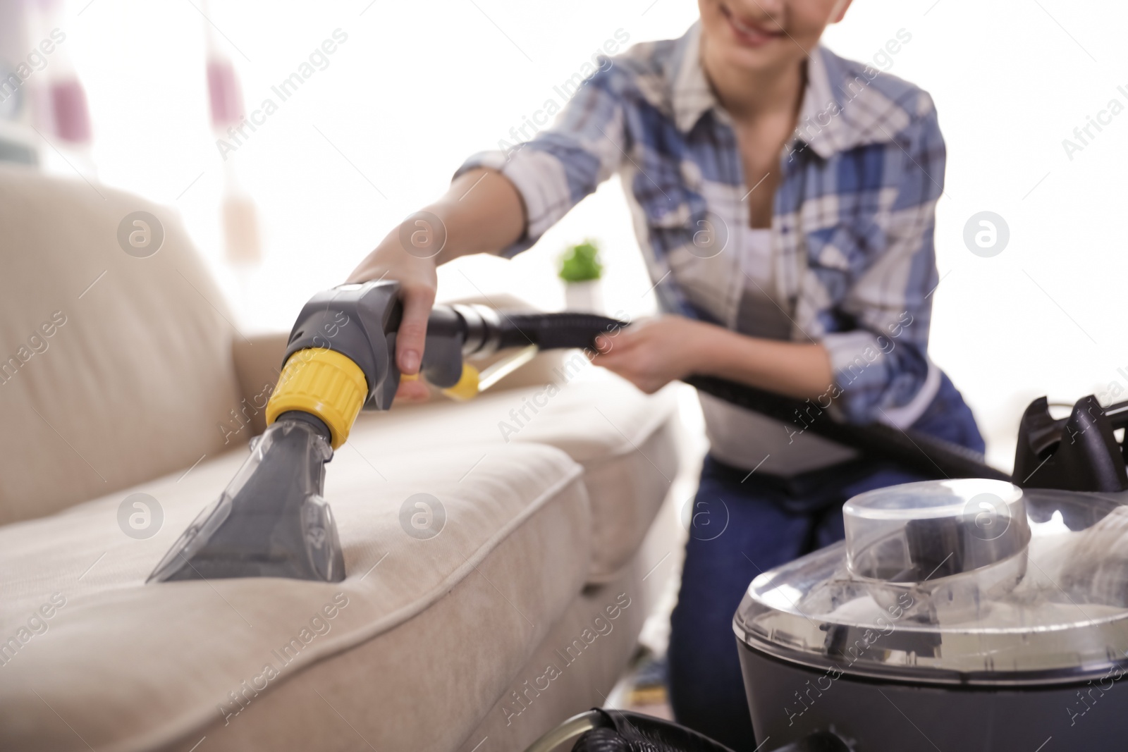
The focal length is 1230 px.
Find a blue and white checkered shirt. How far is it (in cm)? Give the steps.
Position in the image: (815, 208)
Edges: (564, 109), (933, 285)
Size in pixels = √((933 − 564)² + (285 − 109)²) = 409 px
Physical size ≈ 46.5 cm
Depth = focal length × physical size ÷ size in pixels = 1230 × 46.5 ÷ 409 = 139.8 cm
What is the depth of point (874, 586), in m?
0.879
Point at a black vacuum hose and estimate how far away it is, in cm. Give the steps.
Position in the image: (770, 402)
Edges: (505, 317), (1005, 479)
Size in pixels = √((1005 − 505)² + (479 − 317)²) = 526 px
Physical size ≈ 57.3 cm
Depth = focal length × physical size ÷ size in pixels = 1230 × 57.3 ÷ 526 = 134.0 cm
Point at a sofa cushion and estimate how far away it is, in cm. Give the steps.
Position in the image: (569, 426)
Edges: (364, 415), (677, 469)
Size in pixels = √((677 − 364)² + (469 − 415)²) = 318 px
Physical size ≈ 39.3 cm
Depth = focal length × physical size ÷ size in pixels = 1230 × 39.3 ÷ 318 = 152.0 cm
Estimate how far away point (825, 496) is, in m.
1.460
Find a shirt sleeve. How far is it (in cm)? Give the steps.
Position in the image: (894, 292)
Edges: (870, 421), (928, 98)
Size in pixels = √((928 − 870)² + (421 − 98)²) = 328 px
Physical size ≈ 37.1 cm
Depth = focal length × physical size ÷ size in pixels = 1230 × 37.1 ÷ 328 = 139.1 cm
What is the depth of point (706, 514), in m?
1.517
